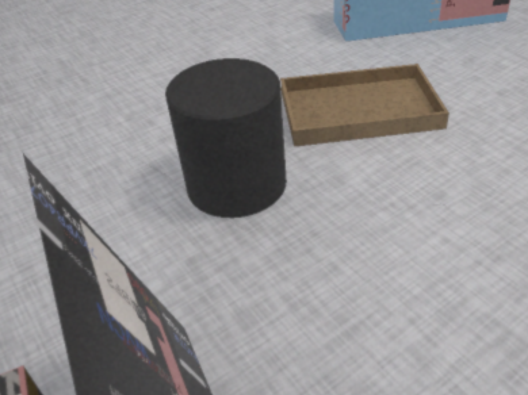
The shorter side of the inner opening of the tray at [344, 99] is 5.4 cm.
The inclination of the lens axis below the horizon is 42 deg.
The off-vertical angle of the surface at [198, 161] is 0 deg.
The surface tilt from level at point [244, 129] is 90 deg.
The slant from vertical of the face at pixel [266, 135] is 0 deg.
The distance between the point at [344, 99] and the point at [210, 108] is 13.0 cm.
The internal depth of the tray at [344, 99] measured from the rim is 0.9 cm.
